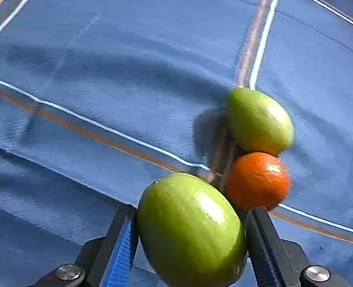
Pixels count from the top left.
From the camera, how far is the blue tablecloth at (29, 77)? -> roughly 201mm
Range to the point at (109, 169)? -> roughly 193mm
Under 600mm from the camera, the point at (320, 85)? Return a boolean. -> true
